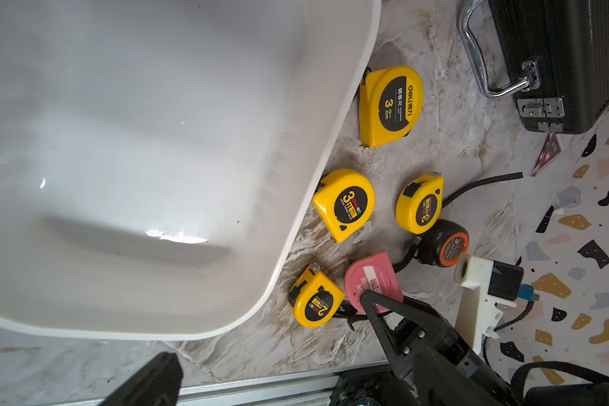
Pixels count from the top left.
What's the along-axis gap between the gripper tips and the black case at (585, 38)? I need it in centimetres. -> 19 centimetres
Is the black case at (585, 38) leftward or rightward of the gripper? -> right
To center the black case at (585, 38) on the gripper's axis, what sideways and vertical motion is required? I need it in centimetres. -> 25 centimetres to the right and 13 centimetres up
